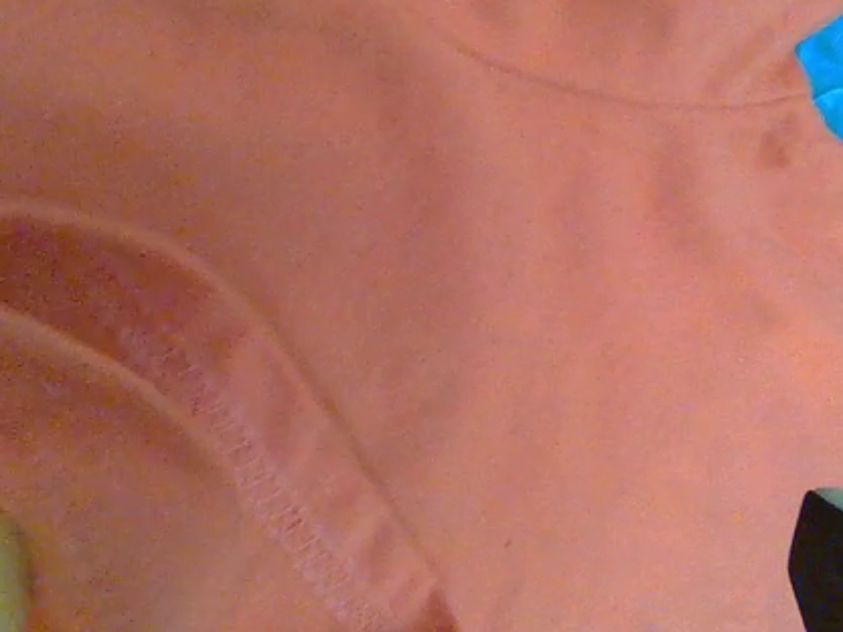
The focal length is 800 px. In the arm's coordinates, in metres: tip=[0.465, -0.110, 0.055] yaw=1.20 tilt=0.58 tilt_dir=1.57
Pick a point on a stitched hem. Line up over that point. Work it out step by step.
Stitched hem: pixel (244, 458)
Where the gripper would land: (276, 404)
Error right in the image ≈ -0.006 m
Error up in the image ≈ -0.009 m
Image right, in the arm's axes = (cos(yaw), sin(yaw)) = (cos(1.20), sin(1.20)) = (0.362, 0.932)
Image up, in the arm's axes = (-sin(yaw), cos(yaw)) = (-0.932, 0.362)
Move = error right × image right + error up × image up = -0.006 × (0.362, 0.932) + (-0.009) × (-0.932, 0.362) = (0.006, -0.009) m
Target = tip + move = (0.465, -0.110) + (0.006, -0.009) = (0.471, -0.119) m
Length of the move = √(0.006² + (-0.009)²) = 0.011 m
Lined up before the move (within 0.02 m)? 0.011 < 0.02, so yes
